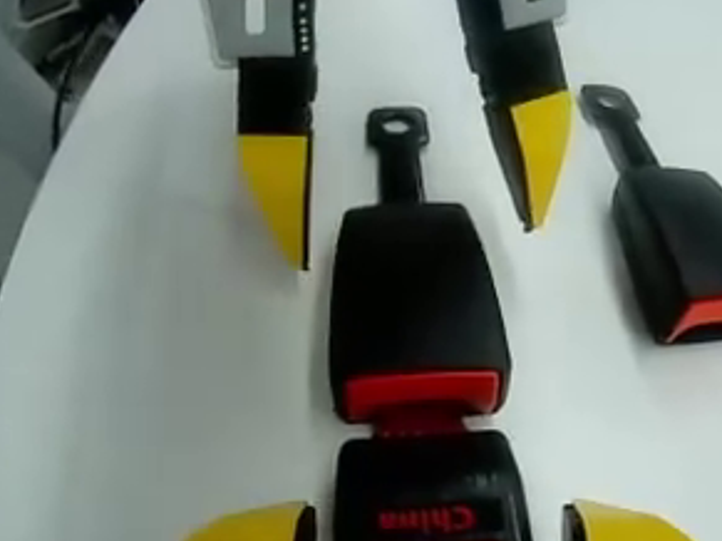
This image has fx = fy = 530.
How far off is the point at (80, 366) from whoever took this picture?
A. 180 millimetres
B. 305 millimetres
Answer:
A. 180 millimetres
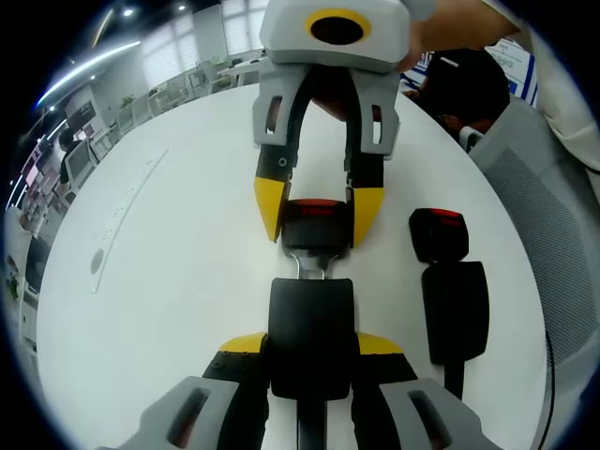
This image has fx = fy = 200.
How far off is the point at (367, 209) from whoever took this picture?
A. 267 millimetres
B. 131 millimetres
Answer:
B. 131 millimetres
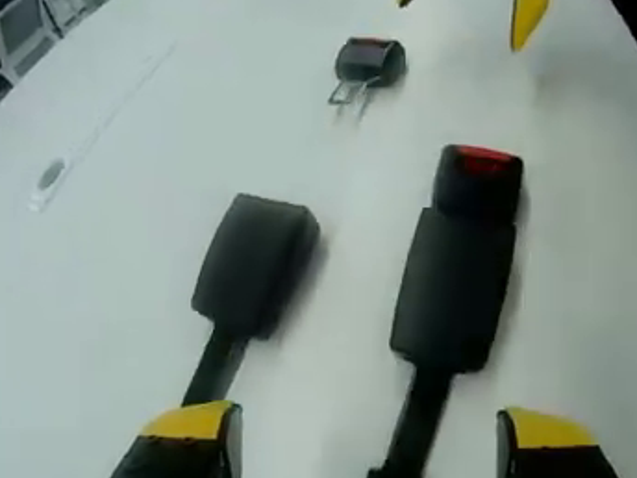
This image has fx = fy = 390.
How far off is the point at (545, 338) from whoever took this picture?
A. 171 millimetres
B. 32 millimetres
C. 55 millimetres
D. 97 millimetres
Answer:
A. 171 millimetres
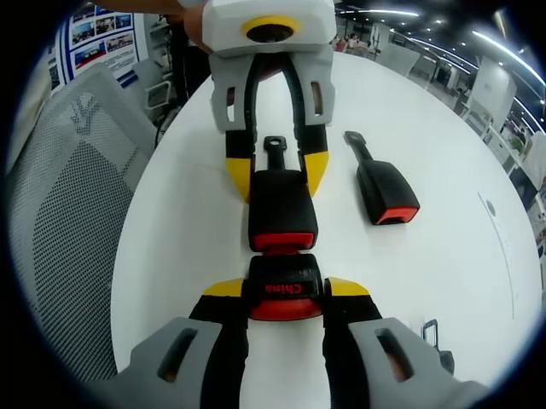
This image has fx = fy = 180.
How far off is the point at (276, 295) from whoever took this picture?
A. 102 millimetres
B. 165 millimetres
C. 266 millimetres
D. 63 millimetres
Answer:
A. 102 millimetres
